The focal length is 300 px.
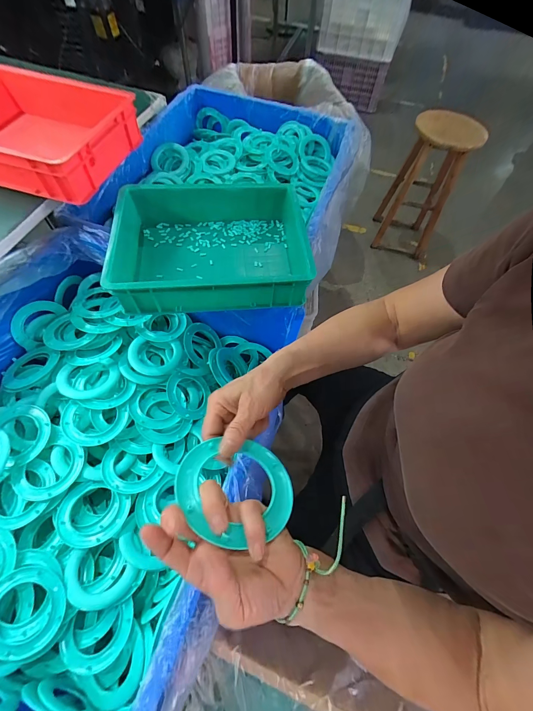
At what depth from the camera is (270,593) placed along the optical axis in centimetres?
23.3

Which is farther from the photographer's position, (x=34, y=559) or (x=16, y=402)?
(x=16, y=402)

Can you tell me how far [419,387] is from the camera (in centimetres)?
27.0

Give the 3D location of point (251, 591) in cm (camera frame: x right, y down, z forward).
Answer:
(-1.1, 17.7, 22.6)

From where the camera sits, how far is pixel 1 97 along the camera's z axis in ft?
2.191

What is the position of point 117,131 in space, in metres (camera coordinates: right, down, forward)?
(-0.302, -0.454, 0.611)

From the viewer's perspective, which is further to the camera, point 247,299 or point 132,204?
point 132,204

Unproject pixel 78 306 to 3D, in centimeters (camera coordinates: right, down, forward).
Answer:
(-38.8, -10.0, 62.3)

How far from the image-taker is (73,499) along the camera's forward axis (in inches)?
19.78

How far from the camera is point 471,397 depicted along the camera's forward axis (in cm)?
22.4

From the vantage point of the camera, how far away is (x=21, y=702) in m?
0.396

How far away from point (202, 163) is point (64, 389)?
0.741 metres

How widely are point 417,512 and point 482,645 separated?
12.6 centimetres

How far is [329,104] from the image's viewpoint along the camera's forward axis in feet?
3.573

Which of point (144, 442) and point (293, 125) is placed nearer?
point (144, 442)

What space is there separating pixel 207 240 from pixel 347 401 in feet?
1.487

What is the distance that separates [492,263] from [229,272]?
438 millimetres

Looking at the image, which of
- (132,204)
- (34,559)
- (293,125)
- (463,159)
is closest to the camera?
(34,559)

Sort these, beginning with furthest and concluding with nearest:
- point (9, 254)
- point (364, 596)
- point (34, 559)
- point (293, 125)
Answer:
point (293, 125) > point (9, 254) > point (34, 559) > point (364, 596)

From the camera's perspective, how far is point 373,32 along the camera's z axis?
1.920 m

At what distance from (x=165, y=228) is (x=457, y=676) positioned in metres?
0.756

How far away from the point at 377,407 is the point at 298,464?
0.718m

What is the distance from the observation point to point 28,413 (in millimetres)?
545
